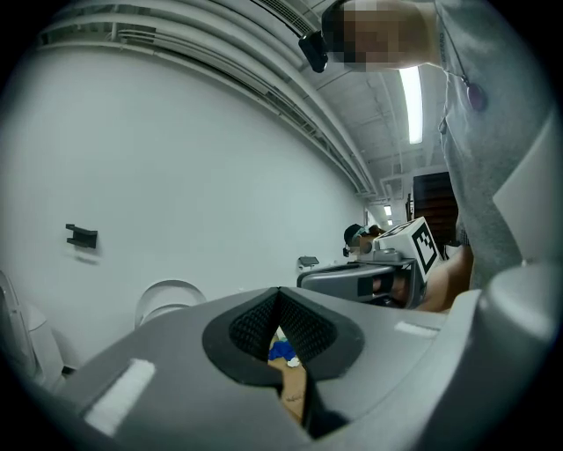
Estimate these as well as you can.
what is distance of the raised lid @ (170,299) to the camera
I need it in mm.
431 mm

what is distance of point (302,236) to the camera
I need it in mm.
1339 mm

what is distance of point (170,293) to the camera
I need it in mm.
438 mm

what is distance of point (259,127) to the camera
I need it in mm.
1051 mm

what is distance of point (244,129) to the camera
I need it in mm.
953 mm

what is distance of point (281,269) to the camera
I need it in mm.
1141 mm

